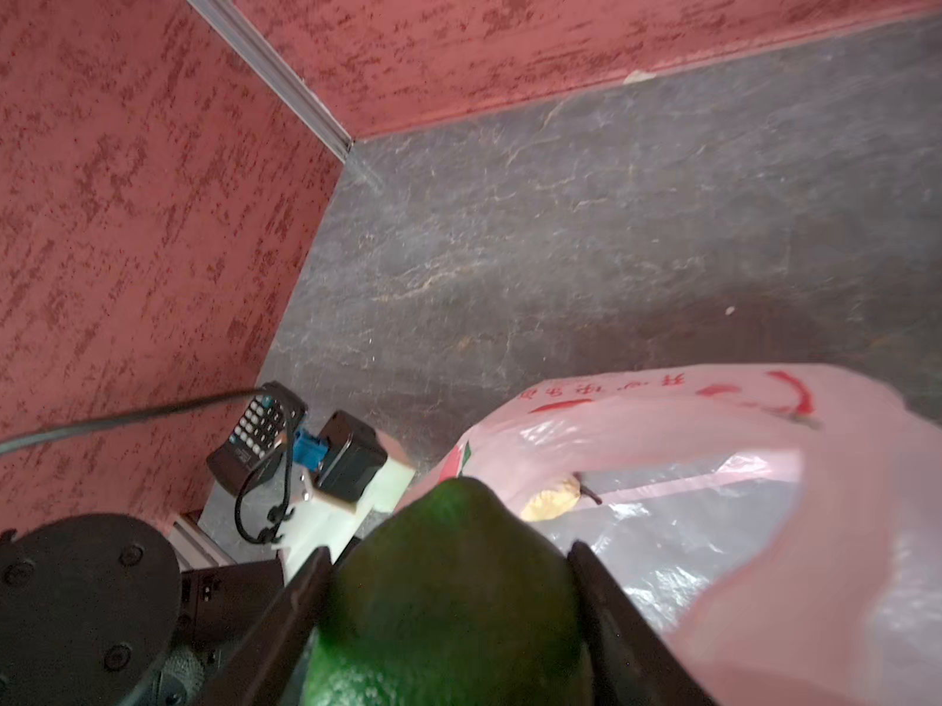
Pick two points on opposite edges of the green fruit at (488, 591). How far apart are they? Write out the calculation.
Real size ≈ 5.0 cm
Edge pixels: (328, 591), (576, 591)
Size in pixels = 576 - 328 = 248 px
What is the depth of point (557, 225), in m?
0.480
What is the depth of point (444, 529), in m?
0.080
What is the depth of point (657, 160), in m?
0.440
